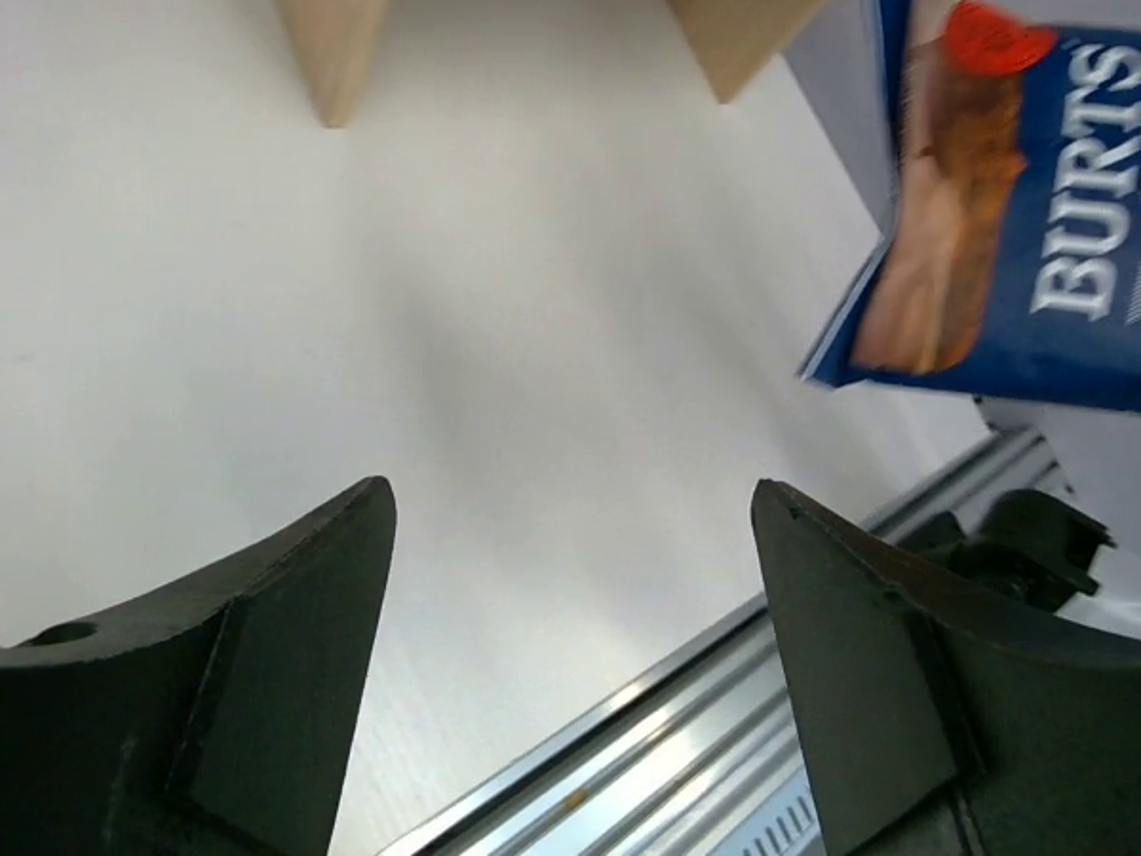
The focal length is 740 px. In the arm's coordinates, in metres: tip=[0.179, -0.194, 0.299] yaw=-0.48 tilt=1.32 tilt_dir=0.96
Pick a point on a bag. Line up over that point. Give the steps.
Bag: at (1031, 276)
Spot straight below the gripper: (319, 640)
Offset right in the image ~ 0.127 m
Offset up in the image ~ 0.077 m
Image right, in the arm's axes = (cos(yaw), sin(yaw)) = (cos(-0.48), sin(-0.48)) = (0.887, -0.462)
Image up, in the arm's axes = (-sin(yaw), cos(yaw)) = (0.462, 0.887)
Move = offset right * image right + offset up * image up = 0.127 * (0.887, -0.462) + 0.077 * (0.462, 0.887) = (0.148, 0.010) m
New position = tip + move = (0.179, -0.194) + (0.148, 0.010) = (0.327, -0.184) m
Distance to move = sqrt(0.148**2 + 0.010**2) = 0.148 m
Lined up before the move (within 0.02 m)? 0.148 >= 0.02, so no
